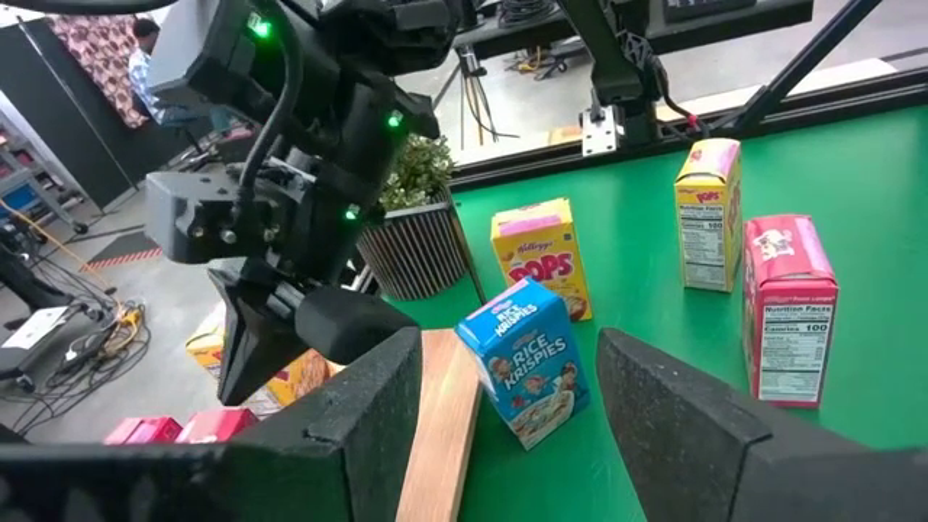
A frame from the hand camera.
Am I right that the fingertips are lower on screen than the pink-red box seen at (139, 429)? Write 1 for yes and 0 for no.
0
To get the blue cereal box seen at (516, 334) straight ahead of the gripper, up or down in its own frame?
down
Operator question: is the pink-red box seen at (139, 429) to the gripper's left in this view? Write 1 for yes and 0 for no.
1
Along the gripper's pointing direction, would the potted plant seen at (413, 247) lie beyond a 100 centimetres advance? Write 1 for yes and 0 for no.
0
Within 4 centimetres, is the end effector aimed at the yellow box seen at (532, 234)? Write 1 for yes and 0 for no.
0
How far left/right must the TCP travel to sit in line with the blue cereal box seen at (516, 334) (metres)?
0.023 metres to the right
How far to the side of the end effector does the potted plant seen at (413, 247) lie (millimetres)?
73 millimetres to the left
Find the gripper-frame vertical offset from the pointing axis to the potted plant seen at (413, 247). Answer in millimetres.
109 millimetres down
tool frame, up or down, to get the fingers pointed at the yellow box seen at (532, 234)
down
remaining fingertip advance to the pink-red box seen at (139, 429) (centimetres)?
13.3 centimetres
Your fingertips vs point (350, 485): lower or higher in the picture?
higher
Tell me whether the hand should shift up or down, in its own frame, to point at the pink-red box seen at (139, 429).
down
